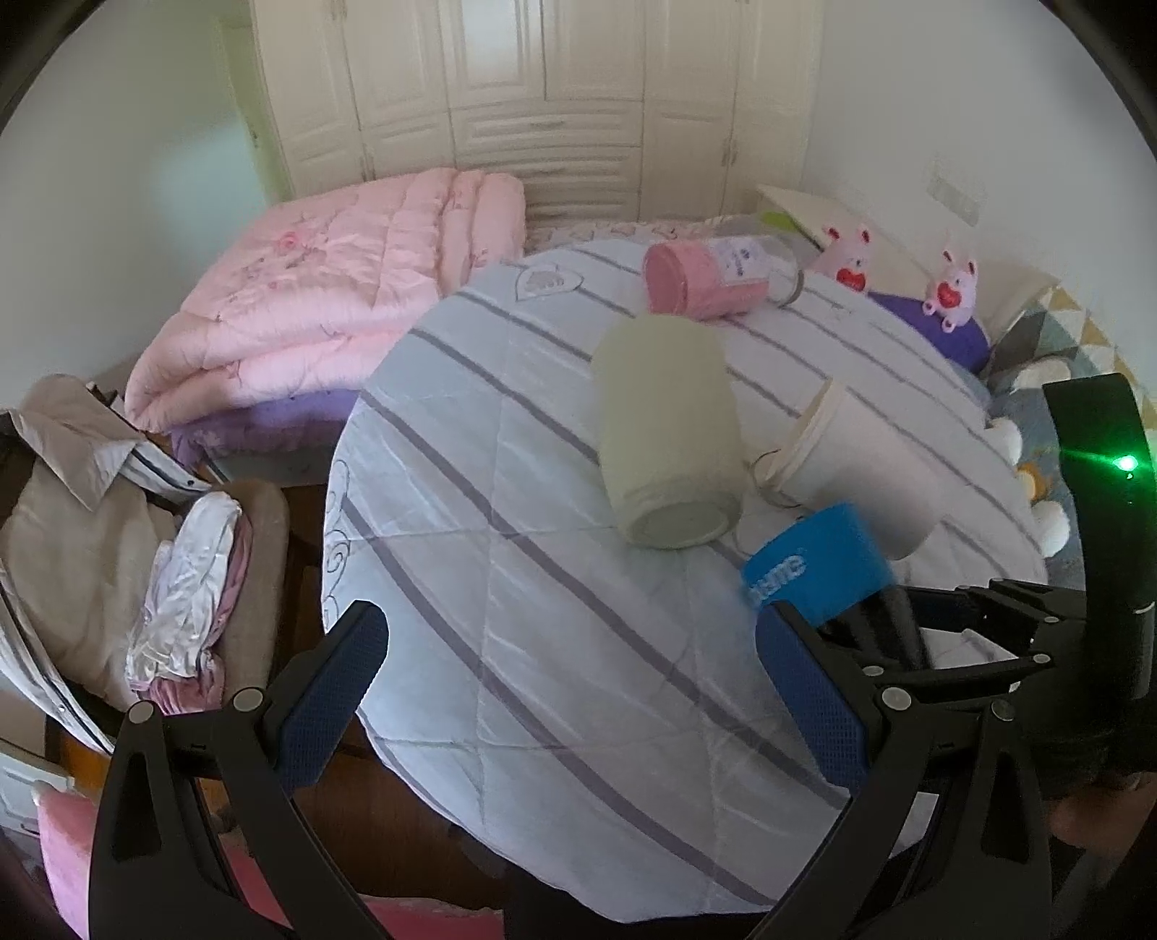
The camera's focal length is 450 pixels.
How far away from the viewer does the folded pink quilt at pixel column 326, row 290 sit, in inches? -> Close to 27.3 inches.
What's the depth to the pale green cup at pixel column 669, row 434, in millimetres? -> The pale green cup at pixel column 669, row 434 sits about 190 millimetres away.
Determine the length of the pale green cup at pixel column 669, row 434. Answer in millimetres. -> Around 121 millimetres, longest side.
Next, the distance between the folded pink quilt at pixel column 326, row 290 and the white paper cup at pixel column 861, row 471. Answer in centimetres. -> Close to 85.7 centimetres.
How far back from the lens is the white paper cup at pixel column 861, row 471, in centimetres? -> Close to 18.5 centimetres.
